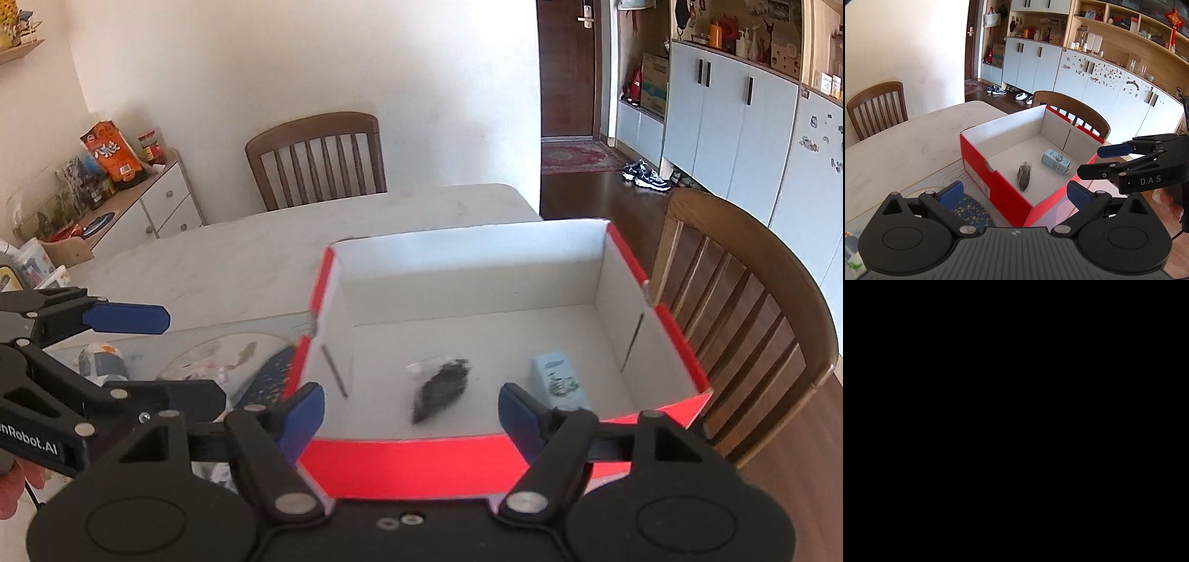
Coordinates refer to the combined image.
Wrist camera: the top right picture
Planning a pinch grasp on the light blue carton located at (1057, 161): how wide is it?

About 4.4 cm.

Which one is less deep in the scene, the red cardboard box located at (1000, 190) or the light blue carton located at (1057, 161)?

The red cardboard box.

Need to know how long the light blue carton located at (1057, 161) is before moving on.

About 7.6 cm.

